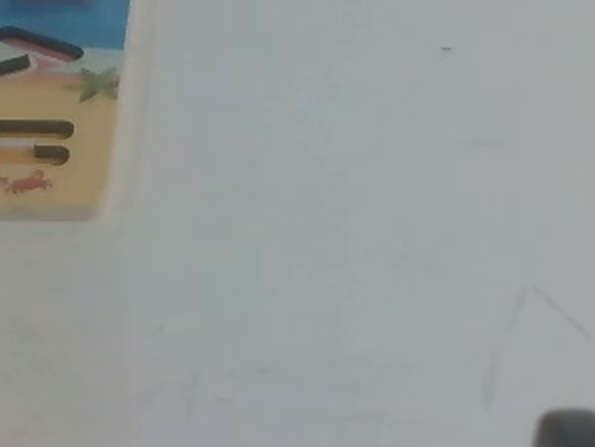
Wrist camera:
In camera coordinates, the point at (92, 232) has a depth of 339 mm.
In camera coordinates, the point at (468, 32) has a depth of 425 mm.
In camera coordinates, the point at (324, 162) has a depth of 367 mm.
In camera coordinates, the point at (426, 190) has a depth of 359 mm.
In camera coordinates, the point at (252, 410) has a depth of 292 mm.
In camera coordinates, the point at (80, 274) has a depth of 325 mm.
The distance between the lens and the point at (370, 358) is 306 mm.
